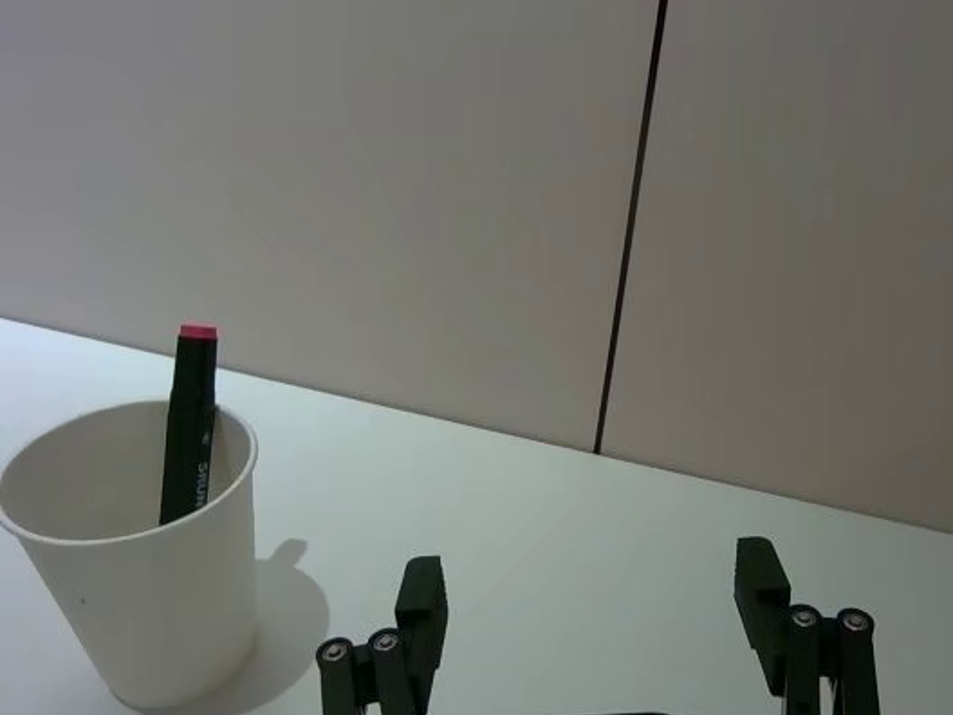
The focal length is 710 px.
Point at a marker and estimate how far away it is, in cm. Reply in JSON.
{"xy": [190, 419], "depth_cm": 30.2}
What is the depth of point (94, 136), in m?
0.473
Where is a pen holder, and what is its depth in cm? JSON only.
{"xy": [136, 582], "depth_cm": 25.6}
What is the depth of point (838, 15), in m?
0.339
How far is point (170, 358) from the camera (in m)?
0.549
